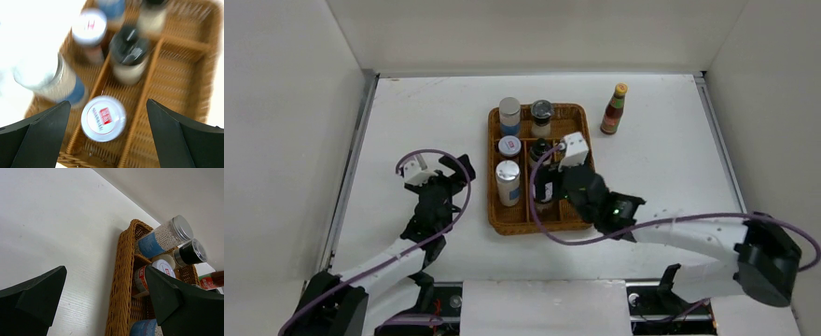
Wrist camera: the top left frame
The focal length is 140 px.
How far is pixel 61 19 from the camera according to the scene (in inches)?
15.46

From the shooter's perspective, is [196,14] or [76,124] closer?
[76,124]

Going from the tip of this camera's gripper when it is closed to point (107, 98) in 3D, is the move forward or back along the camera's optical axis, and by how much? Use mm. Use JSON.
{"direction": "forward", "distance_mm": 47}

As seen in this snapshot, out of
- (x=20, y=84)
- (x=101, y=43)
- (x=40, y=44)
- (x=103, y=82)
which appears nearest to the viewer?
(x=20, y=84)

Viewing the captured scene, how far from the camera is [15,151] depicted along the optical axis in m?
0.067

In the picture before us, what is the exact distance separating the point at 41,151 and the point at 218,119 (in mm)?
311

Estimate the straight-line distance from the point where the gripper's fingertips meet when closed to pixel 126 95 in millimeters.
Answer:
149

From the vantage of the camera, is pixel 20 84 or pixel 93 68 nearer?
pixel 20 84

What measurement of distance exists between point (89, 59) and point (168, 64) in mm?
175

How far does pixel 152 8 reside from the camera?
24.3 cm

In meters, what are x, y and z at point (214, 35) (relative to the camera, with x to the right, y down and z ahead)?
(0.193, -0.094, 0.258)

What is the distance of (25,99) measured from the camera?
32.6 centimetres

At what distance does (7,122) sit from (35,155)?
11.98 inches

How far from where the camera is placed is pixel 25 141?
74mm

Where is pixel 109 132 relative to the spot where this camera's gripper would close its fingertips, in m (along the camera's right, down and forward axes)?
(0.001, 0.043, 0.032)

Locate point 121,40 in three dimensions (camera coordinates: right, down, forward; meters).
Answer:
(0.013, -0.063, 0.195)

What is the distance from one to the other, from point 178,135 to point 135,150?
0.204 metres

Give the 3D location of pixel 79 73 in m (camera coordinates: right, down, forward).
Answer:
(-0.078, -0.028, 0.322)

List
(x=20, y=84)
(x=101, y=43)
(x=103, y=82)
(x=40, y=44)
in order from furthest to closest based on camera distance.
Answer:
(x=40, y=44)
(x=103, y=82)
(x=101, y=43)
(x=20, y=84)

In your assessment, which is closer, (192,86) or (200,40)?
(192,86)

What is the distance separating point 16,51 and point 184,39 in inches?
17.21

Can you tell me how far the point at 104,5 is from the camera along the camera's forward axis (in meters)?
0.275

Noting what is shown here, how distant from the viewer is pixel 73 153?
235 millimetres

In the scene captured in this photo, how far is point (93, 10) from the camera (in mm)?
329

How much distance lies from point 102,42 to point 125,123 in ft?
0.538

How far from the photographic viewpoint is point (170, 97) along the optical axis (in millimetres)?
282

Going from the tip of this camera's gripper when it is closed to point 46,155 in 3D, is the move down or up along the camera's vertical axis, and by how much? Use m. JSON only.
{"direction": "down", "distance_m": 0.030}
